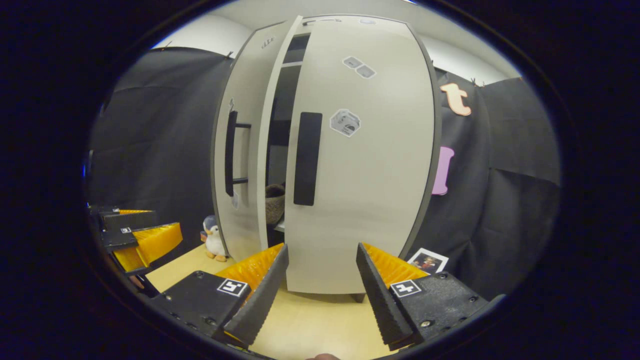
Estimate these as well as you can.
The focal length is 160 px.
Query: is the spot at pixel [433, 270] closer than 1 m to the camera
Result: Yes
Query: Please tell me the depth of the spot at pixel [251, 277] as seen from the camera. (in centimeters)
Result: 8.2 cm
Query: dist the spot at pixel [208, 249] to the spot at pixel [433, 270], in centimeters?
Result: 92.9 cm
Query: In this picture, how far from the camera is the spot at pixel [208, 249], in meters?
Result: 0.502 m
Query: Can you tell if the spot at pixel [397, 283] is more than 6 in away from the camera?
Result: No
